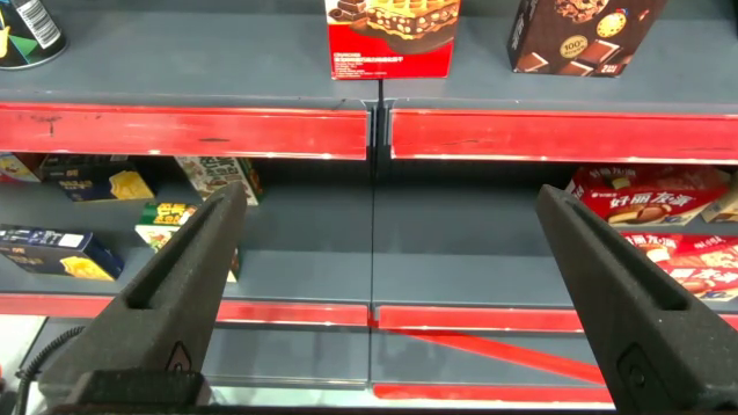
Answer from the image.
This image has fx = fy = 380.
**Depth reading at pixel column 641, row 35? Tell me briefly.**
The depth of pixel column 641, row 35 is 30.5 cm.

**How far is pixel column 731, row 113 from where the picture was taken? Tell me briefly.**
The camera depth at pixel column 731, row 113 is 30.8 cm.

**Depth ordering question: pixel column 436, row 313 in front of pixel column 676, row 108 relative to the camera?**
no

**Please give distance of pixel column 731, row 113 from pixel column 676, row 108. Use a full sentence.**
Pixel column 676, row 108 lies at a distance from pixel column 731, row 113 of about 4.5 cm.

